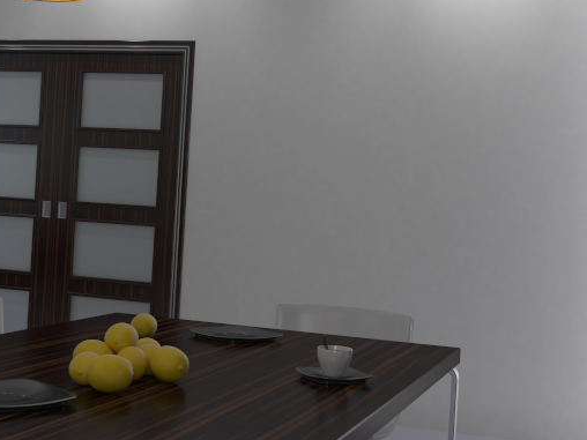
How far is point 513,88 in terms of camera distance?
5332mm

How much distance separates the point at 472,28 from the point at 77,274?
8.96 feet

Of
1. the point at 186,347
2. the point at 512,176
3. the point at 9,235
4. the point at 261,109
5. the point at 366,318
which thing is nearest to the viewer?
the point at 186,347

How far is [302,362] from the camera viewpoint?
101 inches

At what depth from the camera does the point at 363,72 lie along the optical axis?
559 cm

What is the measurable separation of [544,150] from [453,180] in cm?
49

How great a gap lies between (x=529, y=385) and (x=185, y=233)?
6.85ft

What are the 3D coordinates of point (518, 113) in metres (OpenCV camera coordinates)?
(1.17, -0.55, 5.32)

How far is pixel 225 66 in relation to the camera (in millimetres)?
5840

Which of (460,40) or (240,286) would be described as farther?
(240,286)

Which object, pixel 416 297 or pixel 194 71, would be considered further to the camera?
pixel 194 71

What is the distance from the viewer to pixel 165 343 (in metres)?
2.74

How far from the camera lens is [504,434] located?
5355mm

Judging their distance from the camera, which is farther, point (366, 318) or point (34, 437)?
point (366, 318)

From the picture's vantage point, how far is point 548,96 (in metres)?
5.28

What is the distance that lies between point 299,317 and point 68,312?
9.21 ft

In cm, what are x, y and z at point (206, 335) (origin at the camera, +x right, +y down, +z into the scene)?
(-24, 32, 285)

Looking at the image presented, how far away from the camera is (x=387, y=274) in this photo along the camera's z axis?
555cm

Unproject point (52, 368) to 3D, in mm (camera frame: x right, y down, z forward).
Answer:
(-533, 329, 2265)

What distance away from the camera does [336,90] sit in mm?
5630

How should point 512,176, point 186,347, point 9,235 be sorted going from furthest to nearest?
point 9,235 → point 512,176 → point 186,347

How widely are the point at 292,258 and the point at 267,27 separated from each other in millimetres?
1309

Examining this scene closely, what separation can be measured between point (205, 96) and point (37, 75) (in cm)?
115
